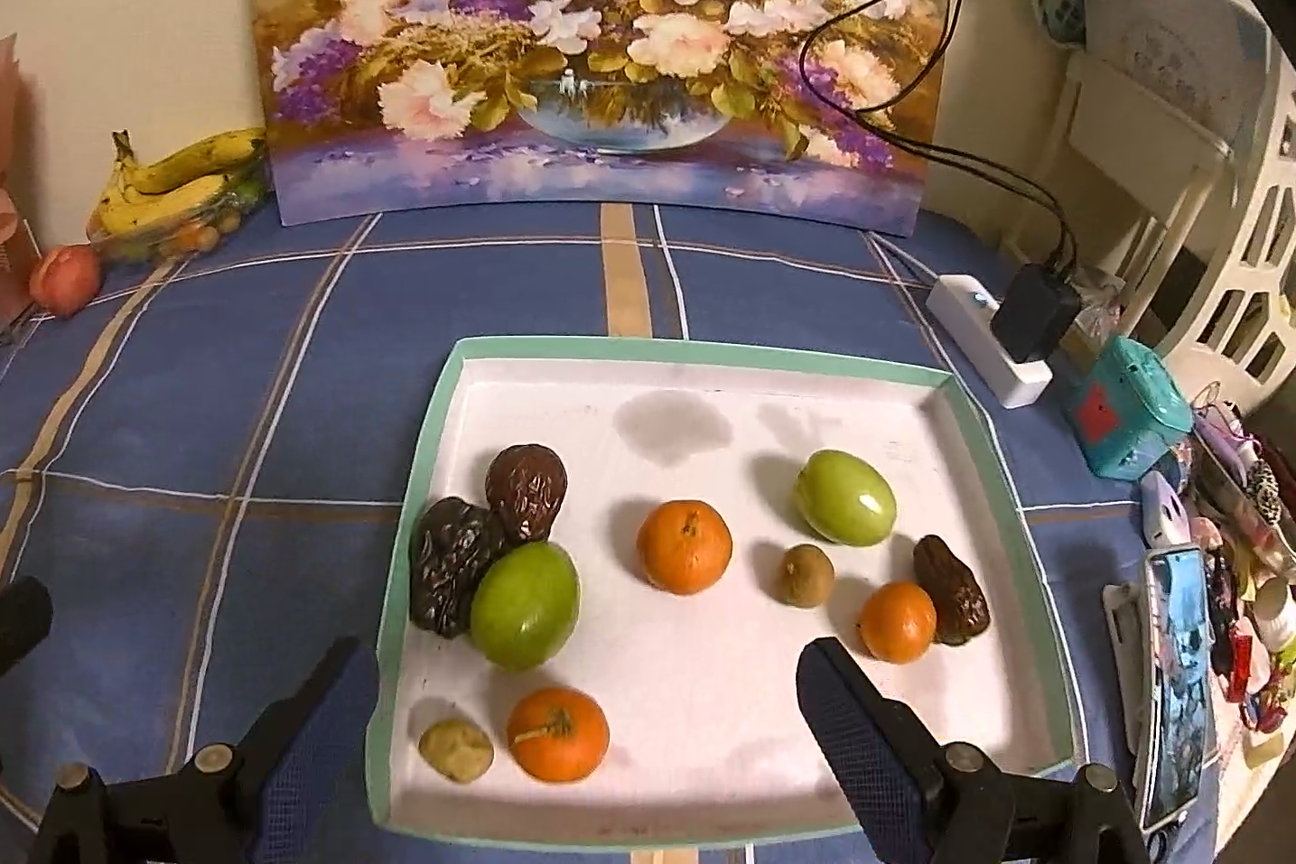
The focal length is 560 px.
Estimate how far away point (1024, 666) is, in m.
0.196
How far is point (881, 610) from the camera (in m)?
0.199
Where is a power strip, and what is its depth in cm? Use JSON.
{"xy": [959, 303], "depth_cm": 32.7}
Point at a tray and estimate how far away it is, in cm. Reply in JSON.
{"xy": [713, 756], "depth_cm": 19.0}
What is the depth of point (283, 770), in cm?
6.6
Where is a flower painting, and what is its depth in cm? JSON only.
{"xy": [462, 34], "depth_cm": 31.0}
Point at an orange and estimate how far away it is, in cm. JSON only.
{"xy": [684, 540], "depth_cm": 20.9}
